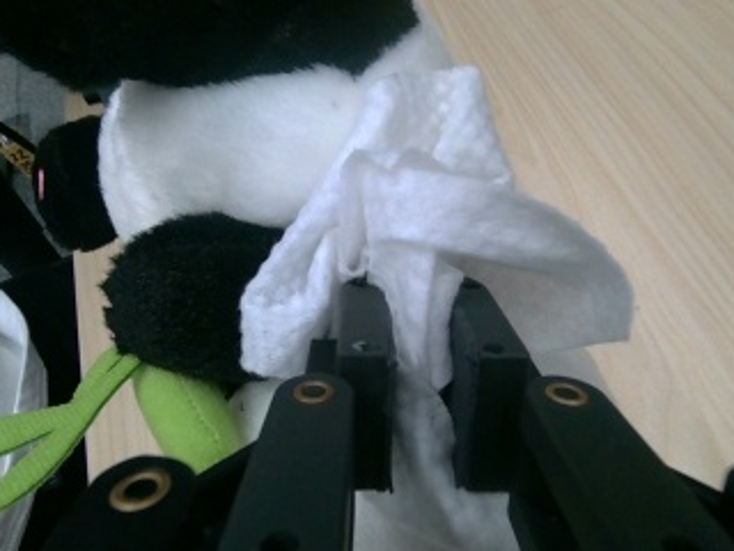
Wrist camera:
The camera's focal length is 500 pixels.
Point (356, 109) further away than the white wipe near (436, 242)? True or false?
True
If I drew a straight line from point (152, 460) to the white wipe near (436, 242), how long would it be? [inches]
~2.4 in
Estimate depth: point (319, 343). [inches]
~3.6 in
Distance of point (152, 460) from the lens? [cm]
~6.0 cm
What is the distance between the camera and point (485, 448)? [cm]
~7.7 cm
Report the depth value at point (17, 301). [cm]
~38.9 cm
